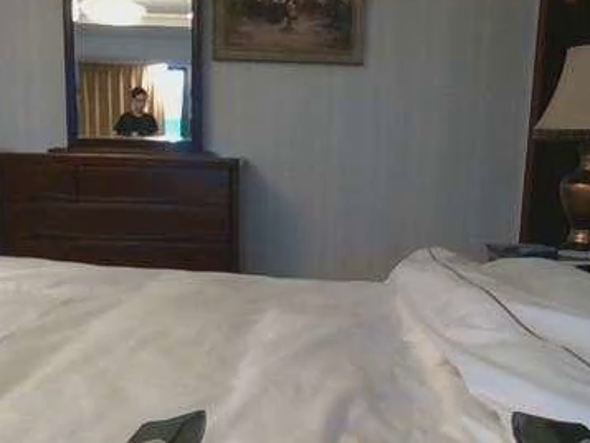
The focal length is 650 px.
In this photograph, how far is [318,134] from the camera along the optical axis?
3582 millimetres

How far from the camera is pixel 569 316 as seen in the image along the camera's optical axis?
2.949 feet

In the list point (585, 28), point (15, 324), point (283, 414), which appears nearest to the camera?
point (283, 414)

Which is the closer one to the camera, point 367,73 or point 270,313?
point 270,313

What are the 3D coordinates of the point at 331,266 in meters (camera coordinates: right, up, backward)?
(0.210, -0.263, -3.669)

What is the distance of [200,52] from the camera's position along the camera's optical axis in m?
3.503

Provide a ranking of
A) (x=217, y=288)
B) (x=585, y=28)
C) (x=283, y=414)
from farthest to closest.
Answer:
(x=585, y=28), (x=217, y=288), (x=283, y=414)

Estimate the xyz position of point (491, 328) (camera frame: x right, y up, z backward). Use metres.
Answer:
(0.297, -0.161, -0.951)

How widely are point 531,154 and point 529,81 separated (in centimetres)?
40.3

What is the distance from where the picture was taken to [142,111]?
352.7 centimetres

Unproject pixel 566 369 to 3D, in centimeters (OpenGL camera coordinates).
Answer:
(32.2, -17.6, -74.0)

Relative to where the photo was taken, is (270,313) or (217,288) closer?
(270,313)

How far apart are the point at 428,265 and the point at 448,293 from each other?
0.974 feet

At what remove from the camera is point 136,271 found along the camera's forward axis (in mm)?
1603

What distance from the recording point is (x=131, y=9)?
3463mm

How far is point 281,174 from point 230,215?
586 millimetres

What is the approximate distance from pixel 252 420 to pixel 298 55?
3010mm

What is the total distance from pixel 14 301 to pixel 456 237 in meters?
2.809

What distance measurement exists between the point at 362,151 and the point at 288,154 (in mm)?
408

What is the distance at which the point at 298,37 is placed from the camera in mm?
3517

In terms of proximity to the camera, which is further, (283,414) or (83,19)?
(83,19)

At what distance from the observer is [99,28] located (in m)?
3.473

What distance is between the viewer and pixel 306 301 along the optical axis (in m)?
1.398
